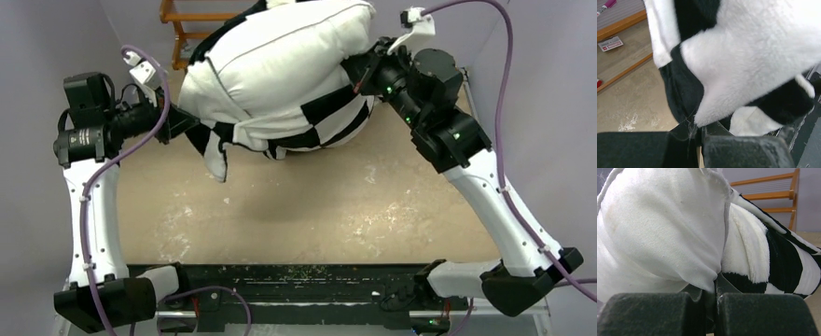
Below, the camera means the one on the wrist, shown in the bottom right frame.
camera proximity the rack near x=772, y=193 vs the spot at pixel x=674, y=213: spot at pixel x=674, y=213
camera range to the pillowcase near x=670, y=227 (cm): 7.8
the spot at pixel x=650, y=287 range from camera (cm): 9.6
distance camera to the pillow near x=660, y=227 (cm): 7.8
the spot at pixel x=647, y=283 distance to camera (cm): 9.4
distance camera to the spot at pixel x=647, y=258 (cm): 8.0
